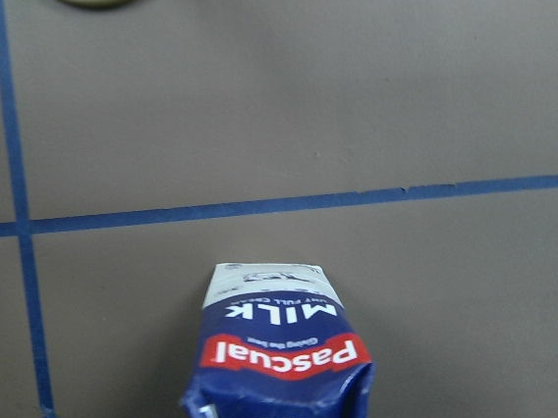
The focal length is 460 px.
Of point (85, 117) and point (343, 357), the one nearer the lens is point (343, 357).
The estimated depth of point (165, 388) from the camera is 32.6 cm.
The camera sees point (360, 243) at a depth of 32.7 cm.
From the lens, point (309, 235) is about 32.4 cm away.
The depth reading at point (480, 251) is 33.3 cm.
